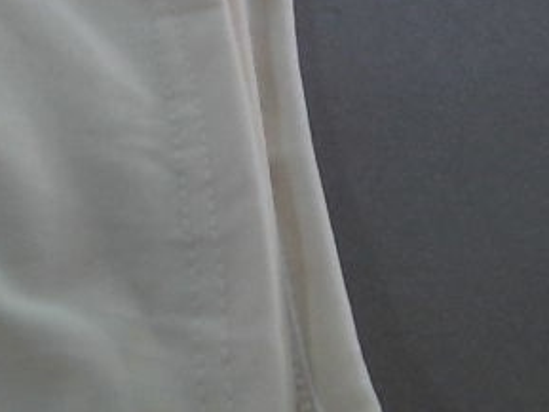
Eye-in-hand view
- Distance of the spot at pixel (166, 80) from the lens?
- 21 cm.
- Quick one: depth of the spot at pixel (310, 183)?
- 20 cm.
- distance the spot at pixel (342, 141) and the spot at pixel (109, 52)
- 6 cm.
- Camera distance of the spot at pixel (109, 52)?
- 21 cm.
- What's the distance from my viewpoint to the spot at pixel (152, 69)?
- 21 cm.
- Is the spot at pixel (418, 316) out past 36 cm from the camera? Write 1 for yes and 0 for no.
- 0
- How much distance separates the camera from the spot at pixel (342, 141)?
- 21 cm.
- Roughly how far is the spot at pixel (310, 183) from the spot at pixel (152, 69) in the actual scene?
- 5 cm.
